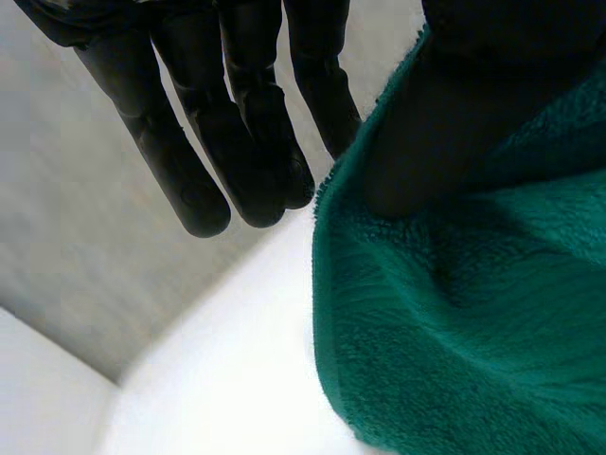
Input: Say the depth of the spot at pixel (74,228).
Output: Around 588 millimetres.
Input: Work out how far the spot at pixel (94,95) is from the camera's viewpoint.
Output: Around 548 millimetres.
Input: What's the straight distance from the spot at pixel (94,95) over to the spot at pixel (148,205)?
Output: Around 180 millimetres.
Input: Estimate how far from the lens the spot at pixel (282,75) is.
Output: Around 619 millimetres.
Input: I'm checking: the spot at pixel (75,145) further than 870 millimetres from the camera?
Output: No.
